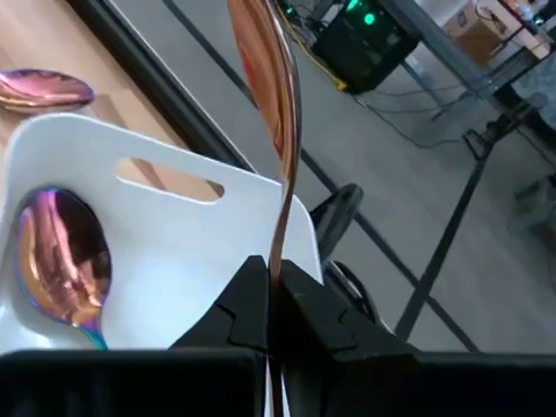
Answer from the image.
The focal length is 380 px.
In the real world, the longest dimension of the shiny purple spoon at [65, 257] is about 60 mm.
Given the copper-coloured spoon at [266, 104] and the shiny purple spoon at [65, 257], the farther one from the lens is the shiny purple spoon.
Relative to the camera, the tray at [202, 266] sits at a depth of 236 mm.
